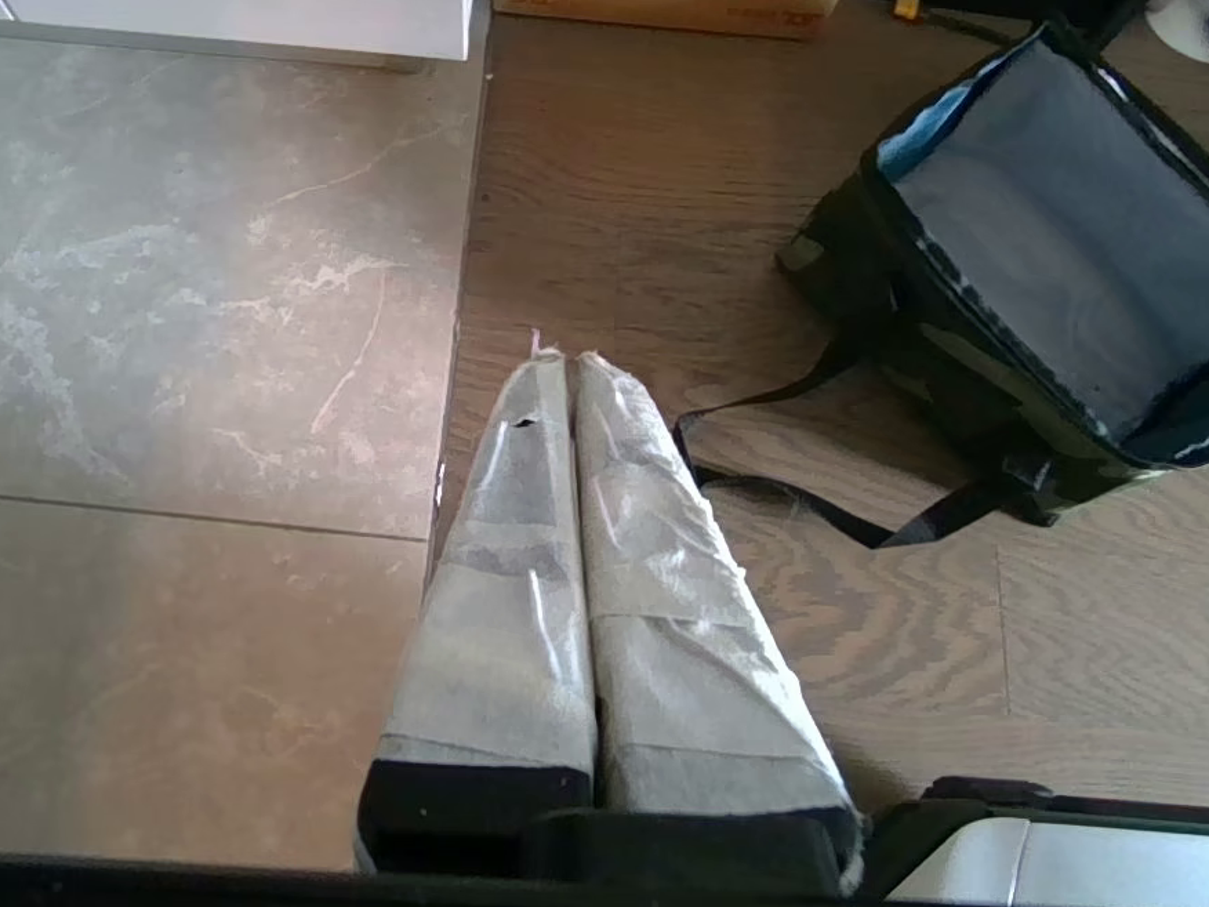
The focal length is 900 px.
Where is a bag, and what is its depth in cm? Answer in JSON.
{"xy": [1037, 260], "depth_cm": 76.0}
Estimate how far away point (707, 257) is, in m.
0.780
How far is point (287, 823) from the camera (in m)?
0.623
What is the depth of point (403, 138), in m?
0.812
